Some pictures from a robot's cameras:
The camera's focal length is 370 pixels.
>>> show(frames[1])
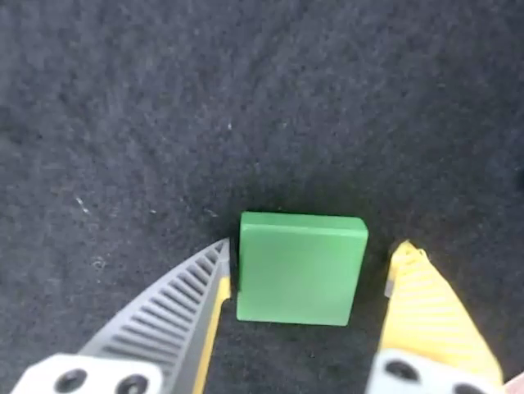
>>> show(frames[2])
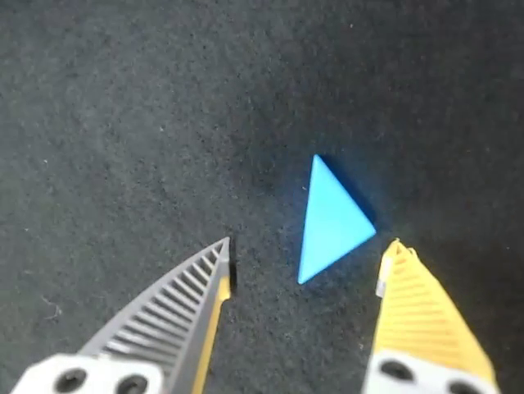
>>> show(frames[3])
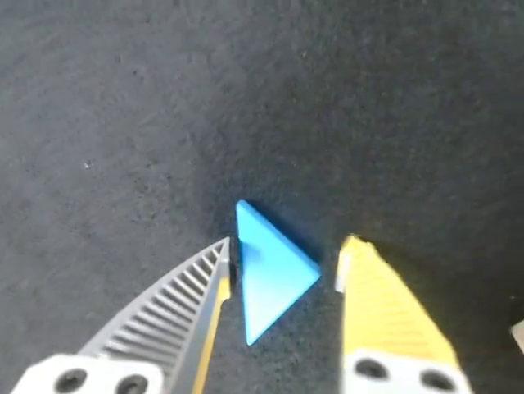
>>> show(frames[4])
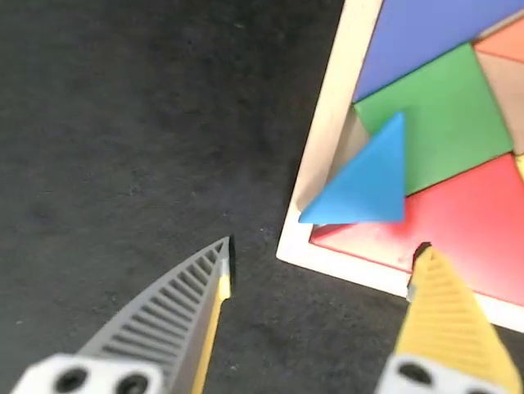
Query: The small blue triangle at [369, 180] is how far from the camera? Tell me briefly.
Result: 5.2 inches or so.
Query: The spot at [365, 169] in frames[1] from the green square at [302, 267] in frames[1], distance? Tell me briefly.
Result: The distance is about 1.4 inches.
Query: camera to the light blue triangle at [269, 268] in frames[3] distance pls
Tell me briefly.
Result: I'd estimate 5.2 inches.
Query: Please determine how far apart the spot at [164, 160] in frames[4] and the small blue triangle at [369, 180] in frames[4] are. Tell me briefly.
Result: Around 3.4 inches.
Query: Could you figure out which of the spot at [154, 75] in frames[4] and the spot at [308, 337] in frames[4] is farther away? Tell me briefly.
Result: The spot at [308, 337] in frames[4] is the more distant one.
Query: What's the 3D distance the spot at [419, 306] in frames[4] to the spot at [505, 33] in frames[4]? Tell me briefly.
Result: 3.6 inches or so.
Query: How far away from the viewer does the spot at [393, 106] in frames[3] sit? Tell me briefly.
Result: The camera is 4.6 inches from the spot at [393, 106] in frames[3].
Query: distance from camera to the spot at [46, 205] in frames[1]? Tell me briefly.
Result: Somewhere near 4.5 inches.
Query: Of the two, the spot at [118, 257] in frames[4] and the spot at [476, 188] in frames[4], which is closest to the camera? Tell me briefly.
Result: The spot at [476, 188] in frames[4], it seems.
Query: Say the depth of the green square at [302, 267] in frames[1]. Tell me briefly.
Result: Close to 4.5 inches.
